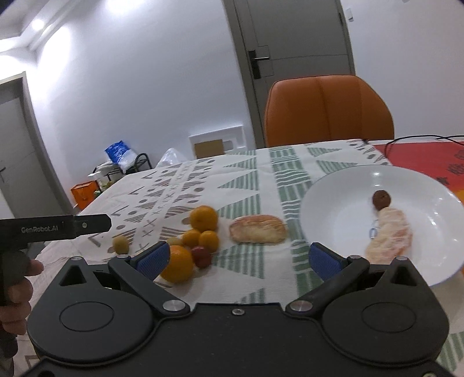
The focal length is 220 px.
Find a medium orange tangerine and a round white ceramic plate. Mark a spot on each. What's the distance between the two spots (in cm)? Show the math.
Medium orange tangerine: pixel (204, 217), depth ≈ 26.6 cm
Round white ceramic plate: pixel (333, 209), depth ≈ 24.4 cm
Difference in the image plane ≈ 15.9 cm
Depth difference = 26.6 - 24.4 = 2.2 cm
Total distance = √(difference in the image plane² + depth difference²) = √(15.9² + 2.2²) = 16.1 cm
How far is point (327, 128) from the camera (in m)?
0.698
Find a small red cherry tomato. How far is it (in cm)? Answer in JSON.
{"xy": [201, 256], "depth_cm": 22.4}
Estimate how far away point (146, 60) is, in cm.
145.0
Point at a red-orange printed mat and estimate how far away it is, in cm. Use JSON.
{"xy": [420, 158], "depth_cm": 32.7}
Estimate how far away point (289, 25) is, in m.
1.209
